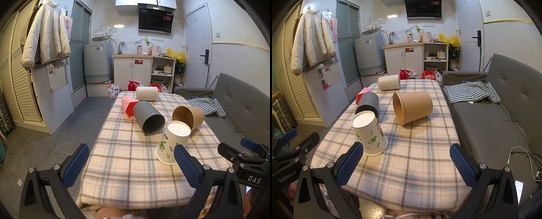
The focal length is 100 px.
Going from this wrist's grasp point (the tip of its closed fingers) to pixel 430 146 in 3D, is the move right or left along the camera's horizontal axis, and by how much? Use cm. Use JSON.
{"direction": "right", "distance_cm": 5.1}

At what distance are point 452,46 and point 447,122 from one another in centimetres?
199.4

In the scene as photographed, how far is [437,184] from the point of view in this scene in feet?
0.484

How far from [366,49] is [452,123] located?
195.5cm

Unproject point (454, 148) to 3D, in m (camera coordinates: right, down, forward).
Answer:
(0.048, 0.035, 0.093)

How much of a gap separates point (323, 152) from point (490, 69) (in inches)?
53.82

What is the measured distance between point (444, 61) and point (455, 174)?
6.602ft

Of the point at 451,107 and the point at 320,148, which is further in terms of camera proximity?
the point at 451,107

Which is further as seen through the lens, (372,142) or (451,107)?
(451,107)

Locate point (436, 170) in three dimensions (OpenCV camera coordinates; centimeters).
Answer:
(5.6, 11.0, 17.1)

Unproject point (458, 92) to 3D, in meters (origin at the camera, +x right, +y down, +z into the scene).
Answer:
(0.447, -0.184, 0.824)

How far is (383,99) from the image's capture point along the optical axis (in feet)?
1.386

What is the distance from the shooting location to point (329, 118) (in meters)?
1.102

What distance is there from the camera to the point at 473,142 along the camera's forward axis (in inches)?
17.37

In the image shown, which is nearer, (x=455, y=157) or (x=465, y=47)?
(x=455, y=157)

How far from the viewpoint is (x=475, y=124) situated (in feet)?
1.727

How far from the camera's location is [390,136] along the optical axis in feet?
0.841

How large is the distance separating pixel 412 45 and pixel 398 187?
1.953m

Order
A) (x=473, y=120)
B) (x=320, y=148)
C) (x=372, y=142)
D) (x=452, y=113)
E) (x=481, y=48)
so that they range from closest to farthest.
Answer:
(x=372, y=142) → (x=320, y=148) → (x=473, y=120) → (x=452, y=113) → (x=481, y=48)

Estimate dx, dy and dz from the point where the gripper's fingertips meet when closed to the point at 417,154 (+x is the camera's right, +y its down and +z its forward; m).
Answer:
(0.021, 0.050, 0.077)

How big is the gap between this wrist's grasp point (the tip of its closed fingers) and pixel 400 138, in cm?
12.3

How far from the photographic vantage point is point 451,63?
1893 mm

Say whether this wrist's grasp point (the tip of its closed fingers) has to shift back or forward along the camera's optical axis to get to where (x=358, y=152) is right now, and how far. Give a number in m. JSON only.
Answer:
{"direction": "back", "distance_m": 0.040}

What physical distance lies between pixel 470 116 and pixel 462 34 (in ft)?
5.944

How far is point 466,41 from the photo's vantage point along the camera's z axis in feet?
4.246

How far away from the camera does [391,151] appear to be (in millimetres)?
218

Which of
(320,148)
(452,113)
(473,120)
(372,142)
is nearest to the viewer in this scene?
(372,142)
